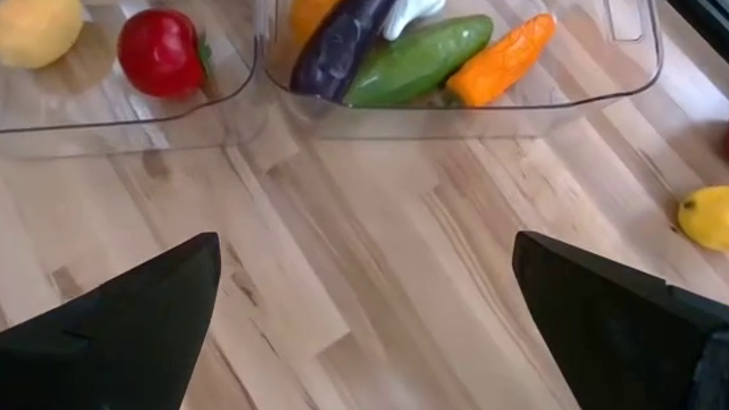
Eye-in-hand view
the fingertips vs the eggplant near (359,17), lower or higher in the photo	Lower.
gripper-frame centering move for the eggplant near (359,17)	Right 0.7 centimetres, up 5.6 centimetres.
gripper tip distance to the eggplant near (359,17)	23.4 centimetres.
